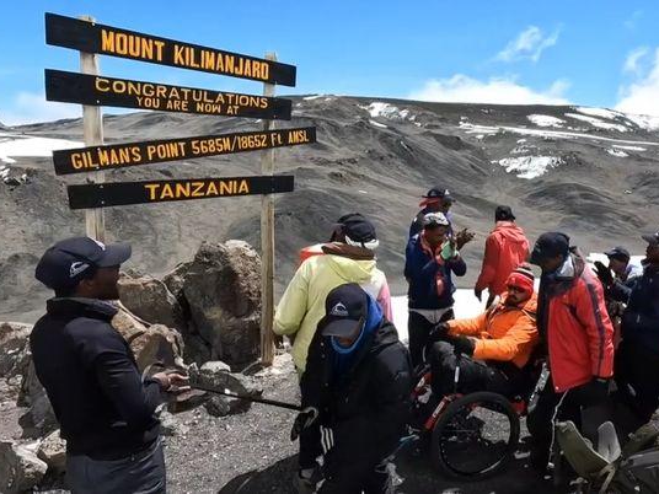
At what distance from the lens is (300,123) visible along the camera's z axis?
40.2m

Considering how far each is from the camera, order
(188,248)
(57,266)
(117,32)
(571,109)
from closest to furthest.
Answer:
(57,266), (117,32), (188,248), (571,109)

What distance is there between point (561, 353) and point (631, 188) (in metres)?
36.8

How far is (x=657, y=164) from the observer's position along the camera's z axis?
4177 cm

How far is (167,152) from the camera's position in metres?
6.14

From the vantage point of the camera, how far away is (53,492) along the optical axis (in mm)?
4844

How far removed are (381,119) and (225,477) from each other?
4984 cm

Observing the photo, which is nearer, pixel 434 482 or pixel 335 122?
pixel 434 482

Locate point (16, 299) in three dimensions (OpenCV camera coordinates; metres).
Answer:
(-8.46, 1.41, 16.89)

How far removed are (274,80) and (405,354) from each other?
14.4 feet

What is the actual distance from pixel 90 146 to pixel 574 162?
39122 mm

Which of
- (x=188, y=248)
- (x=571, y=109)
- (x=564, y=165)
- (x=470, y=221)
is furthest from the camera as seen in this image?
(x=571, y=109)

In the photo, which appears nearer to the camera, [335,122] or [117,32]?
[117,32]

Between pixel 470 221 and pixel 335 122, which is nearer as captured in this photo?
pixel 470 221

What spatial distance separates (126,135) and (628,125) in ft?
195

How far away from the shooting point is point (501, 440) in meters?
4.97

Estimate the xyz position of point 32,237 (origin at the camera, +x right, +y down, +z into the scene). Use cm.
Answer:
(-967, -30, 2032)

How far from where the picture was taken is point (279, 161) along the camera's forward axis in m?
35.2

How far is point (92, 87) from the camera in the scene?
18.0ft

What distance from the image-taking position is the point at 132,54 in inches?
223

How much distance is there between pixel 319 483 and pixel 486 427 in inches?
65.7

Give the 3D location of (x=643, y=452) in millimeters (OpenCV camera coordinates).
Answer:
(1984, 1301, 3852)

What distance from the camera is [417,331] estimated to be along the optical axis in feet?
19.5
